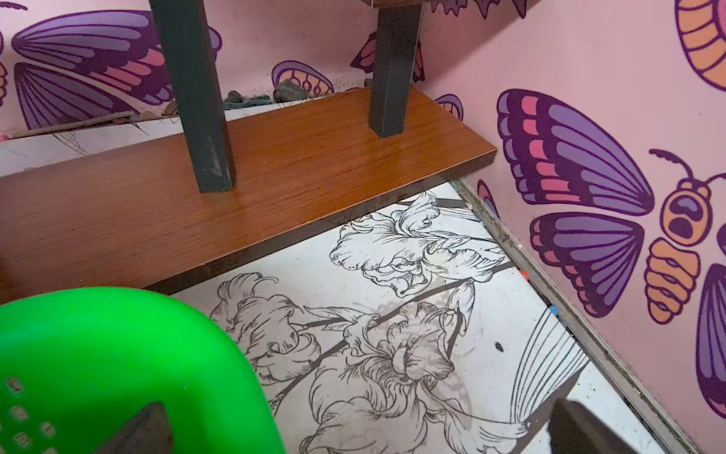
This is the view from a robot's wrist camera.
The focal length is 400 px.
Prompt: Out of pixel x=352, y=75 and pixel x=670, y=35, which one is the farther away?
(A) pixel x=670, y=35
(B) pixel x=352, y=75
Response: B

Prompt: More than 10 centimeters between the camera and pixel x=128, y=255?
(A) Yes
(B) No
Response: A

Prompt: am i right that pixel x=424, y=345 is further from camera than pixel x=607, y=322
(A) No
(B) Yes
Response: A

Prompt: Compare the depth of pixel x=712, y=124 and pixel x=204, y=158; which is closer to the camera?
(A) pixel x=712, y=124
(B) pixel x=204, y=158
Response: A

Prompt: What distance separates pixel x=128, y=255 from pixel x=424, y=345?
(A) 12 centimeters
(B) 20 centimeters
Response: B

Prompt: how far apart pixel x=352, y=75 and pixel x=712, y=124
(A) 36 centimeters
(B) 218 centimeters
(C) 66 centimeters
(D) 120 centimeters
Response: A

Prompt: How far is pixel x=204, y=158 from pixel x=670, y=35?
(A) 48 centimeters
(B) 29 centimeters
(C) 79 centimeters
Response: B

